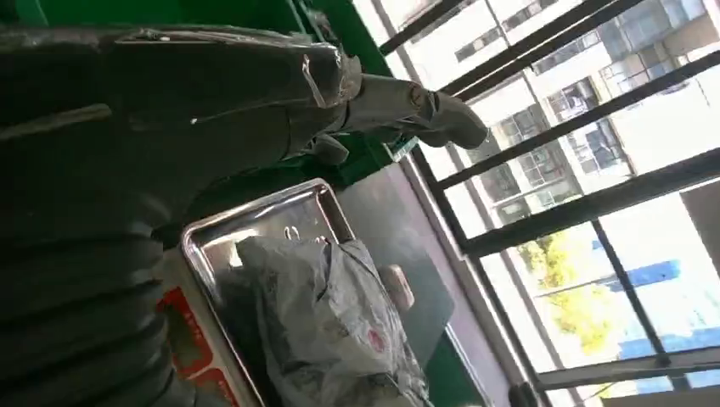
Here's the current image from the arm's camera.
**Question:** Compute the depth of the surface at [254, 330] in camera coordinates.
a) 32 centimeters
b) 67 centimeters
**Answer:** a)

